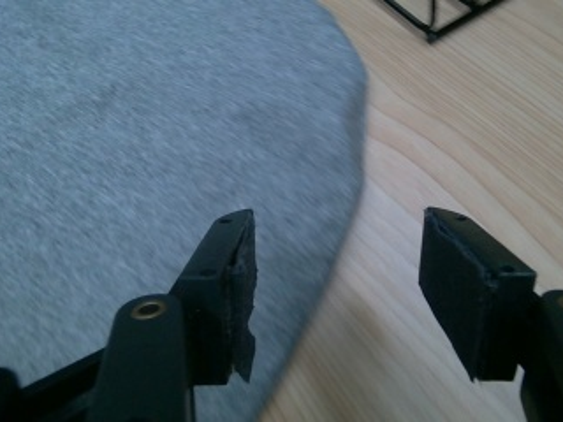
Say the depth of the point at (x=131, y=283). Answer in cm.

About 13.5 centimeters

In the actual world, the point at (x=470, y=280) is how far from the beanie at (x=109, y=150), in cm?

About 14.2 centimeters

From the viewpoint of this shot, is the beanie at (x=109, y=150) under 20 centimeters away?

Yes

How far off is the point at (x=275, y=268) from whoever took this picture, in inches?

About 5.3 inches

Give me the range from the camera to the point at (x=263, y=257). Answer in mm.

About 137 millimeters

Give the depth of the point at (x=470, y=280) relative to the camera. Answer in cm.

About 7.2 centimeters

